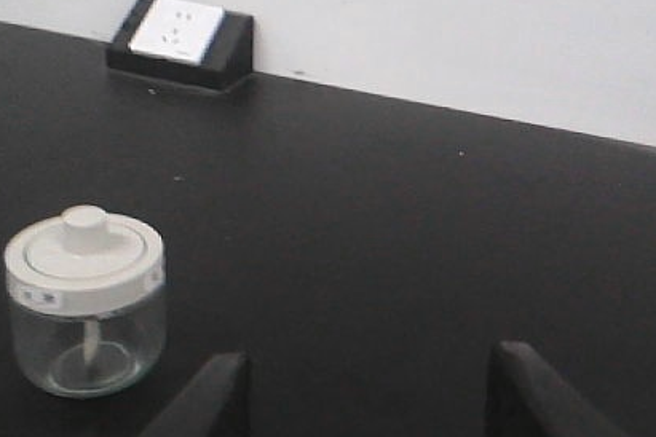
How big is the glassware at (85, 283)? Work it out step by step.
True size ≈ 10.7 cm
Endpoints: (80, 206), (94, 397)
Size in the image = √((94 - 80)² + (397 - 206)²) = 192 px
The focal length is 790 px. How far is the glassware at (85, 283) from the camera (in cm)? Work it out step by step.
Distance from the camera = focal length × true size / size in the image = 790 × 10.7 / 192 = 44.0 cm
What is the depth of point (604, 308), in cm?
58.9
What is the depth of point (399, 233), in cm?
65.4
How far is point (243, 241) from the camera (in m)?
0.619
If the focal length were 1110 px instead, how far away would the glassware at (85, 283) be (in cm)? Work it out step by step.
Distance from the camera = focal length × true size / size in the image = 1110 × 10.7 / 192 = 61.9 cm
